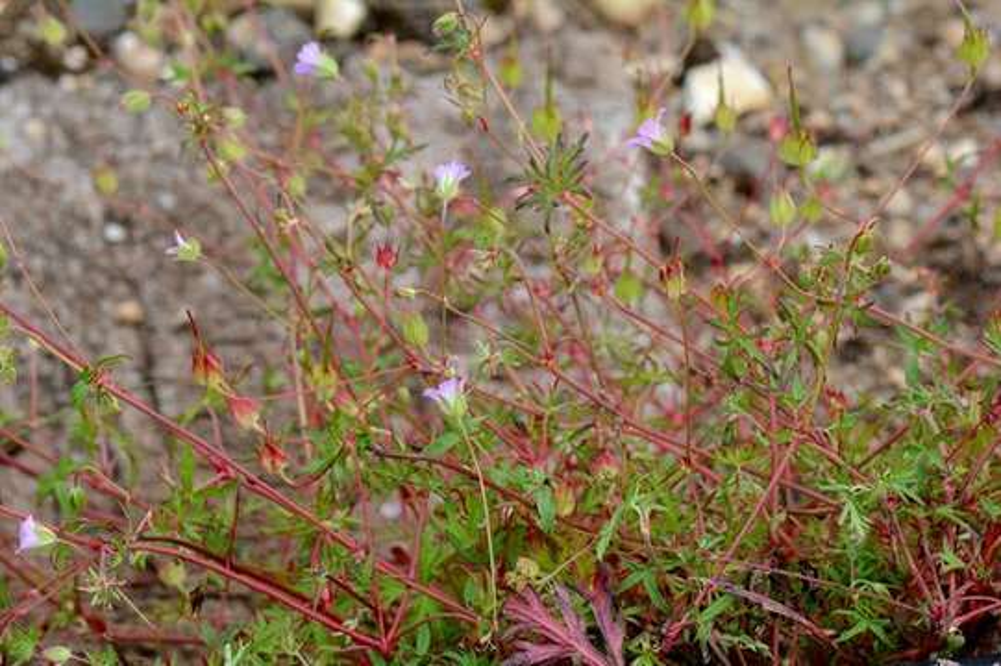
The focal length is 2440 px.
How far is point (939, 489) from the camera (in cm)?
62.0
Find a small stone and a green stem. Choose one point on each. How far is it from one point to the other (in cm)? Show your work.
Small stone: at (735, 87), depth: about 95.9 cm
Green stem: at (487, 522), depth: about 58.6 cm
Gap in the image plane: about 17.1 cm
Depth gap = 95.9 - 58.6 = 37.3 cm
Straight-line distance = sqrt(gap in the image plane^2 + depth gap^2) = sqrt(17.1^2 + 37.3^2) = 41.0 cm
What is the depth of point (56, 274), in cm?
87.0
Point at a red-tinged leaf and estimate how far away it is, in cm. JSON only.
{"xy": [774, 609], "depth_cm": 58.7}
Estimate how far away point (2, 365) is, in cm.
59.5
